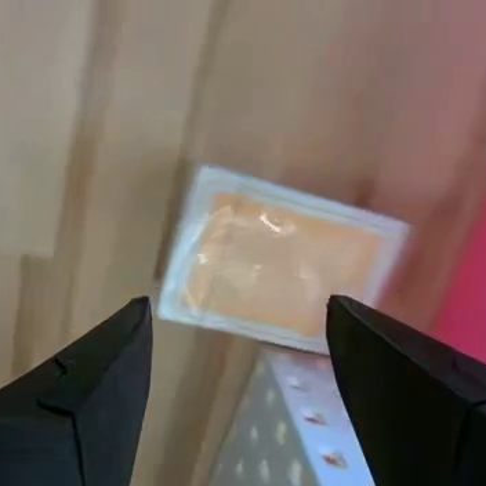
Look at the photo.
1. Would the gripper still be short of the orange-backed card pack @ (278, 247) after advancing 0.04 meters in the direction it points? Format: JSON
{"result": true}
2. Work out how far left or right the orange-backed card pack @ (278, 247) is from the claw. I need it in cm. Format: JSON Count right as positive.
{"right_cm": 1.8}
